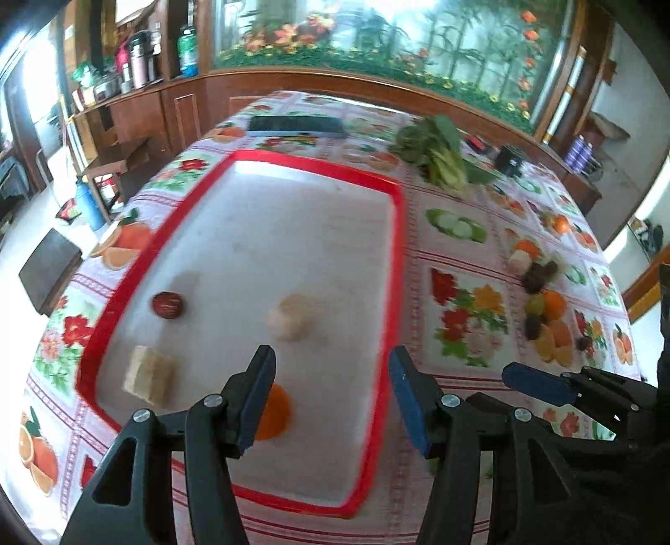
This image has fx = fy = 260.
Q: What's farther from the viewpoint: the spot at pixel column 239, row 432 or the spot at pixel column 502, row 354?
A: The spot at pixel column 502, row 354, by depth.
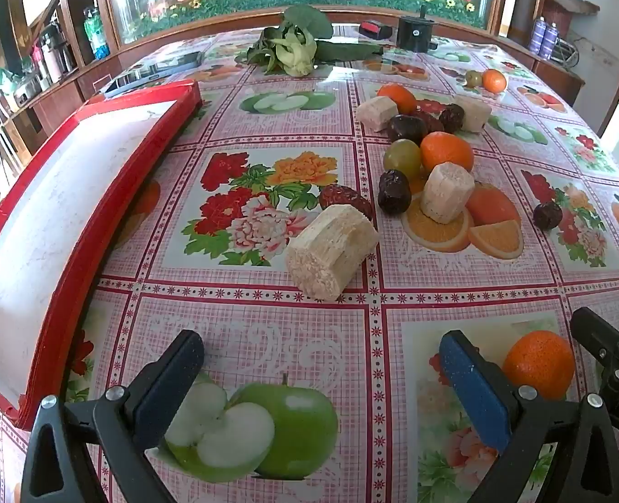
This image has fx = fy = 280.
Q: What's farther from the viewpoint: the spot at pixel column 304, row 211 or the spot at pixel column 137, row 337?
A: The spot at pixel column 304, row 211, by depth.
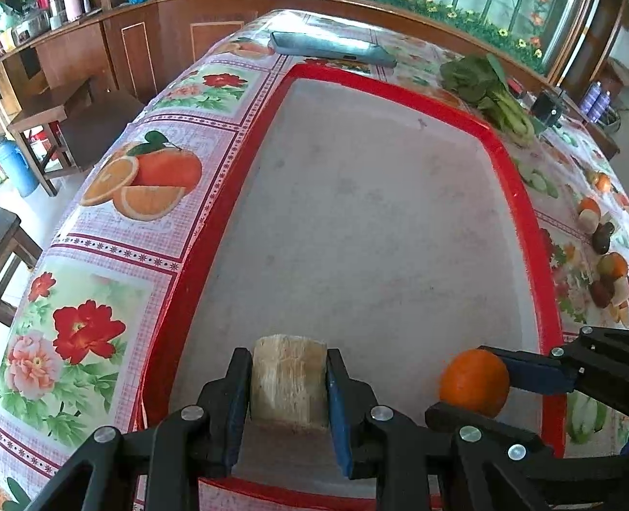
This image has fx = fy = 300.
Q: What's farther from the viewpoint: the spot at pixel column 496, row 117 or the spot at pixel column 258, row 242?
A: The spot at pixel column 496, row 117, by depth.
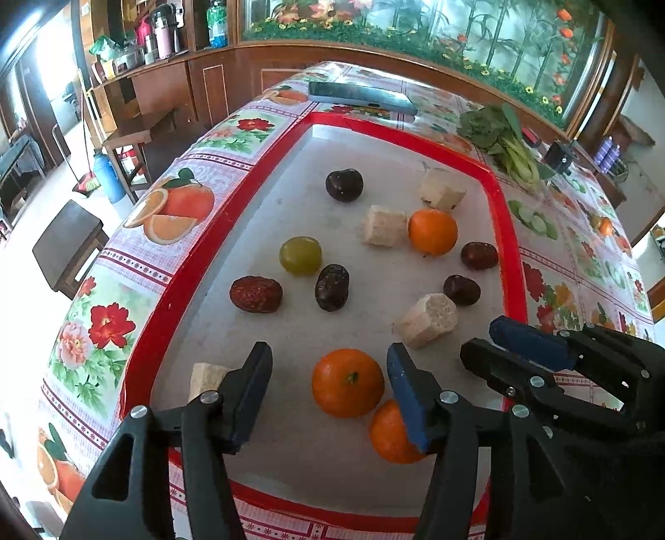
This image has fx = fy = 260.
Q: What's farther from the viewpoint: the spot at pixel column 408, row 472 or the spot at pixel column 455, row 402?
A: The spot at pixel column 408, row 472, by depth.
